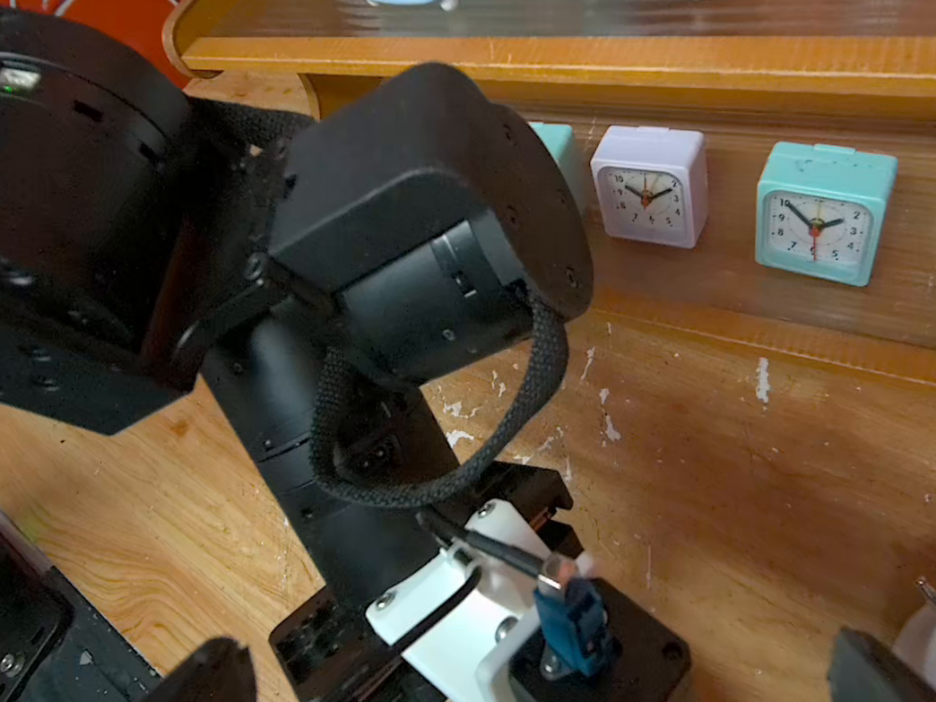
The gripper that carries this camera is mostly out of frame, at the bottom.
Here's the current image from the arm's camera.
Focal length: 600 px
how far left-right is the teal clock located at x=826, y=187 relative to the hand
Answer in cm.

For the teal clock located at x=826, y=187: 14.0cm to the right.

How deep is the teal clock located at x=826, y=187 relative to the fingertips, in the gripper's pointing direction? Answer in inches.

9.1in more.

